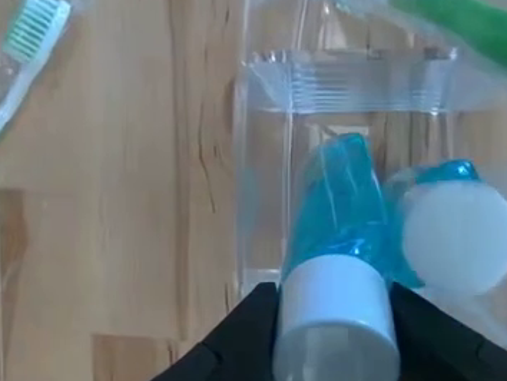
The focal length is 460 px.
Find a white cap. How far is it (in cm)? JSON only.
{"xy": [334, 354], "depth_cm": 7.7}
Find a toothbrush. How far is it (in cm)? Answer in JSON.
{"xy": [503, 35], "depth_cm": 8.8}
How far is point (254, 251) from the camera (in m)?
0.19
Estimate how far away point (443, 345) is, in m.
0.07
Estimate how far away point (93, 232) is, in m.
0.20
